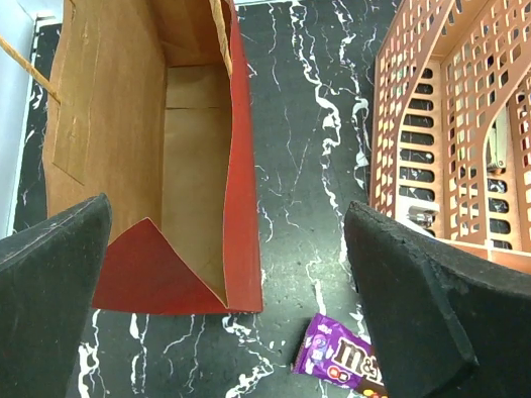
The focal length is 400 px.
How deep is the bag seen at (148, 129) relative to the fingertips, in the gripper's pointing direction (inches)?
8.2 inches

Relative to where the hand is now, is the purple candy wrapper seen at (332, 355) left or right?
right

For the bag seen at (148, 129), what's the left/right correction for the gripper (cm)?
left: 8.4 centimeters

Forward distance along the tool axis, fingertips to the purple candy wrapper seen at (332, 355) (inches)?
0.7 inches

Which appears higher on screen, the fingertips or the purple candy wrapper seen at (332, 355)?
the fingertips

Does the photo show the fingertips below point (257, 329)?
no

